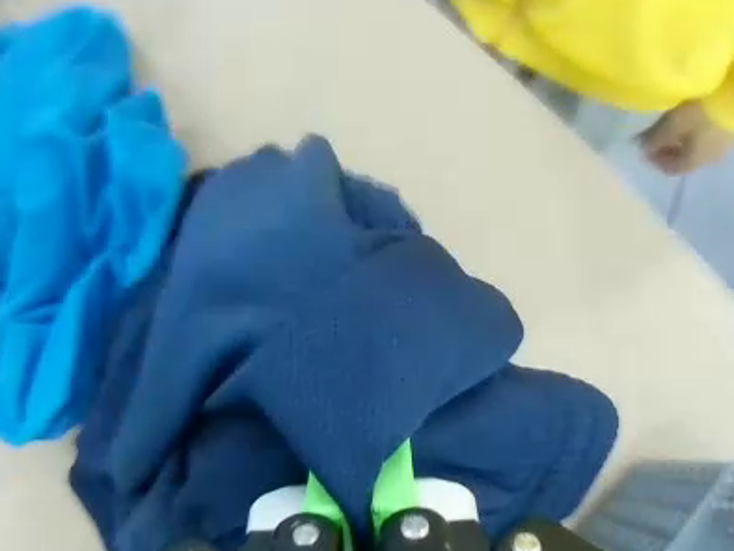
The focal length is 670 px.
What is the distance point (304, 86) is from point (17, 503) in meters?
0.341

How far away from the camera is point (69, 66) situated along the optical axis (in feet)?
1.132

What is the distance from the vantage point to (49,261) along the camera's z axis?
1.122 feet

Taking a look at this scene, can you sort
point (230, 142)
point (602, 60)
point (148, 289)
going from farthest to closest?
point (602, 60) > point (230, 142) > point (148, 289)

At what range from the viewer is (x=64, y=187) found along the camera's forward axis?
339 millimetres

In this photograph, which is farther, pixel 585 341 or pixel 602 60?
pixel 602 60

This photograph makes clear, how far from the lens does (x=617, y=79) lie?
0.525 metres

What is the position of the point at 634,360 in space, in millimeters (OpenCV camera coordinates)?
(184, 59, 441)

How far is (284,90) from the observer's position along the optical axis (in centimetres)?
44.7

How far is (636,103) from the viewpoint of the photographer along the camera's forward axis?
0.567 meters

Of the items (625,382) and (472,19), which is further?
(472,19)

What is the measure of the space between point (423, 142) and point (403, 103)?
0.031m

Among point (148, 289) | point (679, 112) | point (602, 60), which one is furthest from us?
point (679, 112)

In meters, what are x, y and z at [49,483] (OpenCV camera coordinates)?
(-0.208, 0.134, 0.396)

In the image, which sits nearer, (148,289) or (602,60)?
(148,289)

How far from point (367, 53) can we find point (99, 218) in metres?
0.219

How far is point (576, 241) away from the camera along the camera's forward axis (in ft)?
1.475

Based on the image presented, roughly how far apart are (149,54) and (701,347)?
0.444 m

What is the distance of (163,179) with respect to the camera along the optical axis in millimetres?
327

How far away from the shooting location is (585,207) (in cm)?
45.4

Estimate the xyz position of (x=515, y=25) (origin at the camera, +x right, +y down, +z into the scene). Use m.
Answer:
(0.131, -0.225, 0.571)

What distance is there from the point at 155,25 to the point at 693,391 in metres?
0.465
